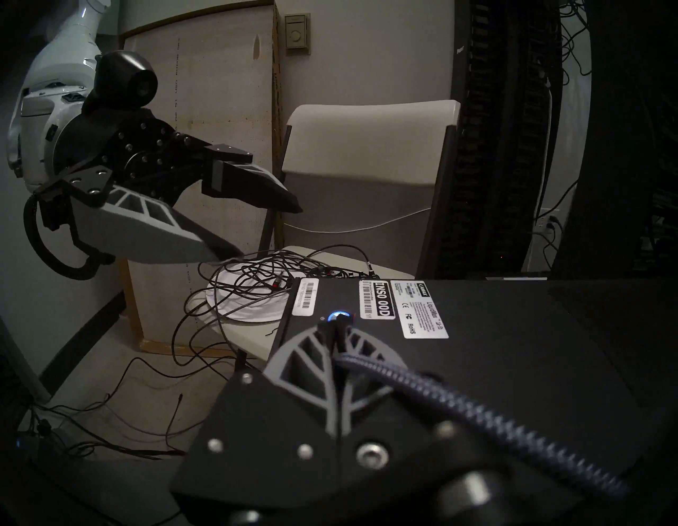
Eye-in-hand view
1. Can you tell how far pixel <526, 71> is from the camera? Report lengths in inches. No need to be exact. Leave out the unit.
26
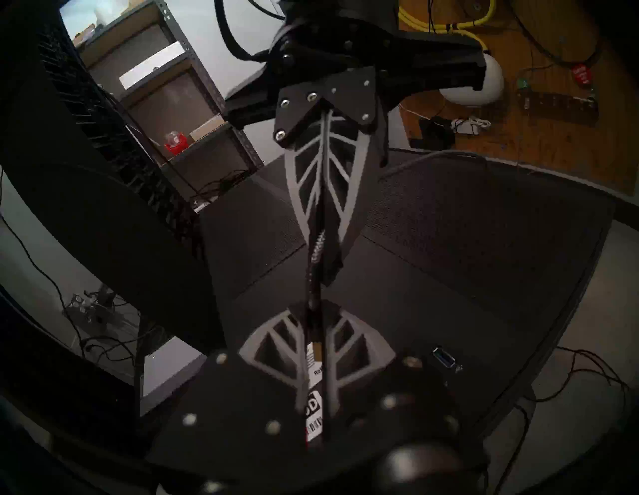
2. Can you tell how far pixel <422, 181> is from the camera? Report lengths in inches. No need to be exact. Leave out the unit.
11
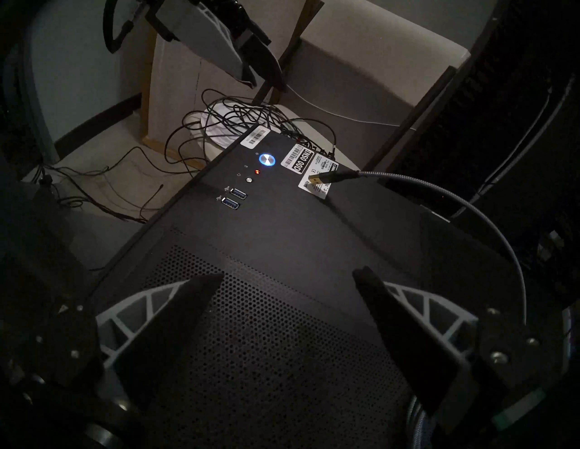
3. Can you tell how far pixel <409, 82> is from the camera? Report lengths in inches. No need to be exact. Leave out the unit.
20
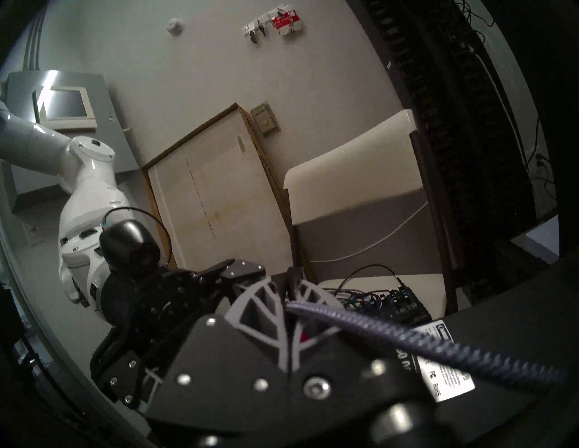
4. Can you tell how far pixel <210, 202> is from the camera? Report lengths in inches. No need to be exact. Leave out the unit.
38
